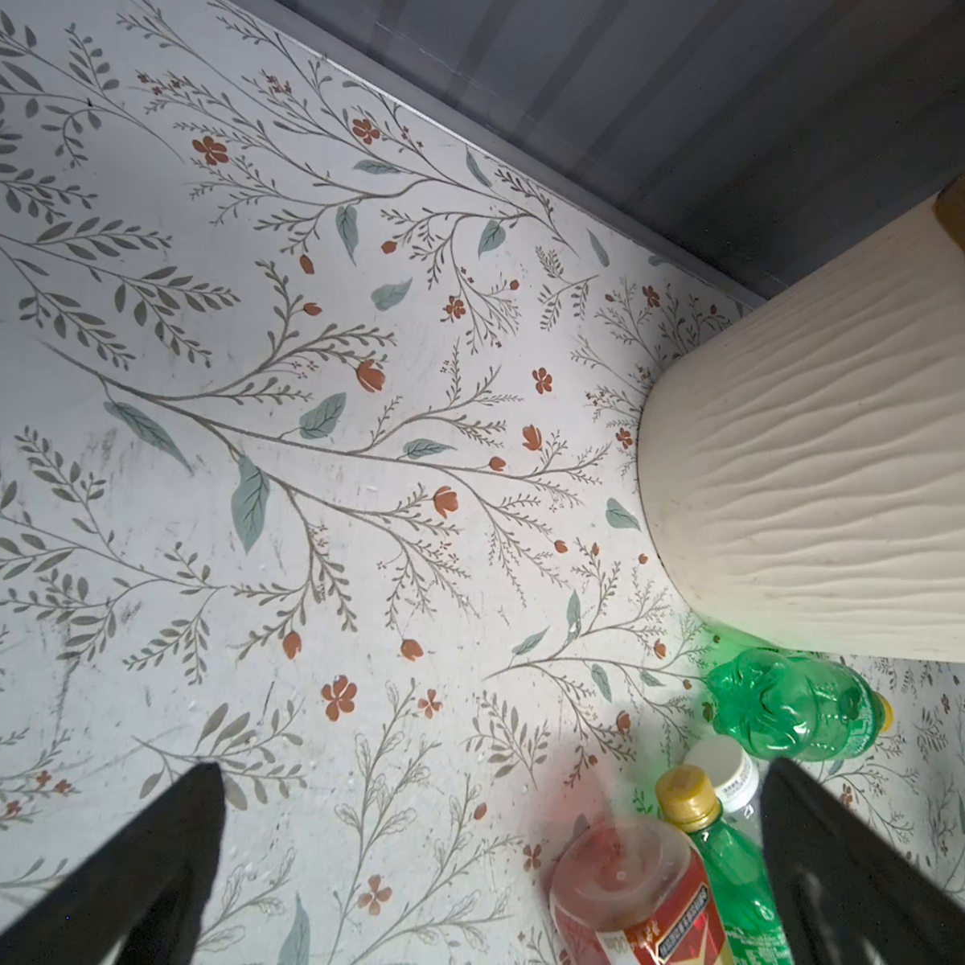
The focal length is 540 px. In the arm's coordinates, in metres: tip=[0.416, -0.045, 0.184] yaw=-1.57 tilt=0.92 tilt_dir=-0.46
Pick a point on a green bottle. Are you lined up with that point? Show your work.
Green bottle: at (684, 789)
Where the gripper would land, going straight down: (286, 728)
Error right in the picture ~ 0.199 m
Error up in the picture ~ -0.034 m
Picture right, in the arm's axes = (cos(yaw), sin(yaw)) = (cos(-1.57), sin(-1.57)) = (0.001, -1.000)
Picture up, in the arm's axes = (-sin(yaw), cos(yaw)) = (1.000, 0.001)
Move = error right * picture right + error up * picture up = 0.199 * (0.001, -1.000) + (-0.034) * (1.000, 0.001) = (-0.034, -0.199) m
New position = tip + move = (0.416, -0.045) + (-0.034, -0.199) = (0.382, -0.244) m
Distance to move = sqrt((-0.034)**2 + (-0.199)**2) = 0.202 m
Lined up (within 0.02 m)? 0.202 >= 0.02, so no
